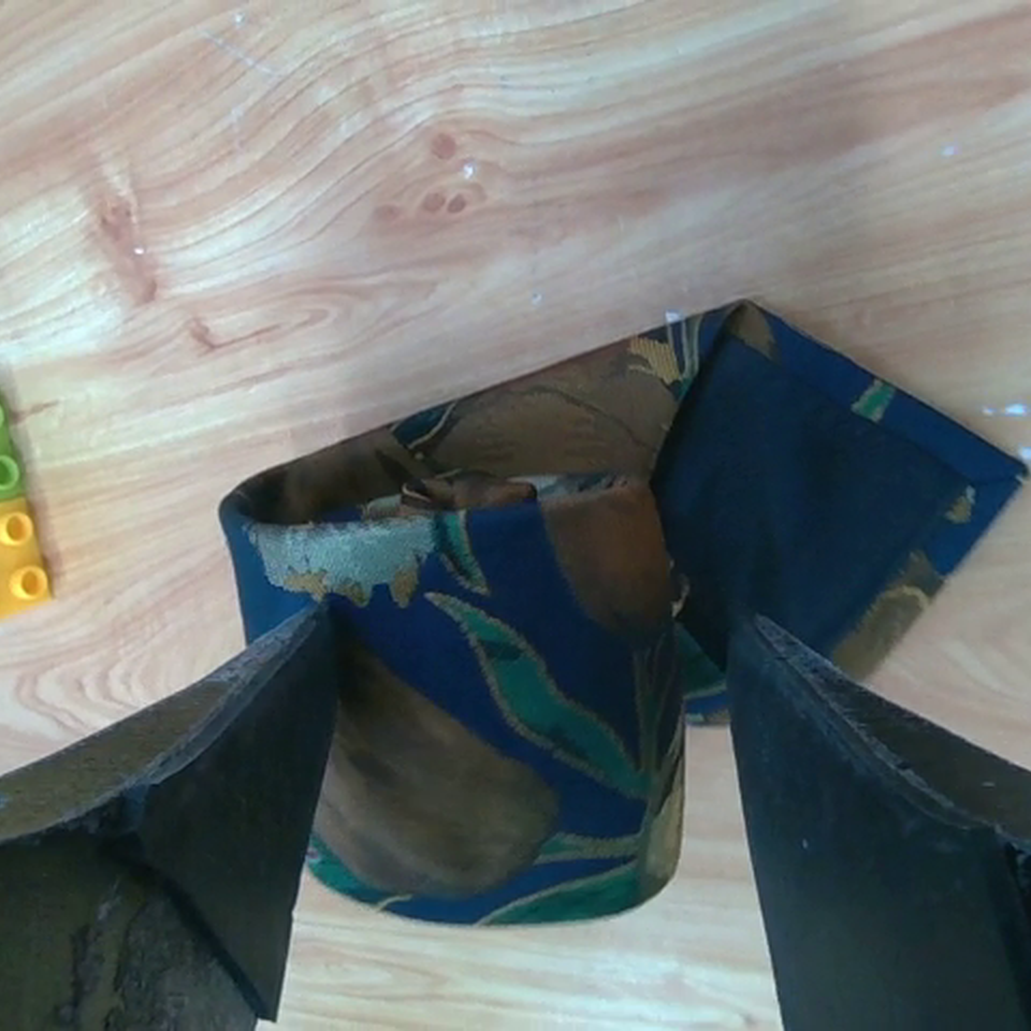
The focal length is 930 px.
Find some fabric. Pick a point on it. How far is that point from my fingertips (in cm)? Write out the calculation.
Where the fingertips would meet: pixel (532, 632), depth ≈ 14.9 cm
Fabric: pixel (533, 538), depth ≈ 12.9 cm
Forward = object depth - fingertip depth = 12.9 - 14.9 = -2.0 cm
Right of the fingertips ≈ 0.0 cm
Down from the fingertips ≈ -1.5 cm
Distance = sqrt(forward^2 + right^2 + down^2) = sqrt((-2.0)^2 + 0.0^2 + (-1.5)^2) = 2.5 cm
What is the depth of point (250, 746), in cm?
10.2
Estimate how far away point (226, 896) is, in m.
0.095
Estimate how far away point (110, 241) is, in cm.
22.7
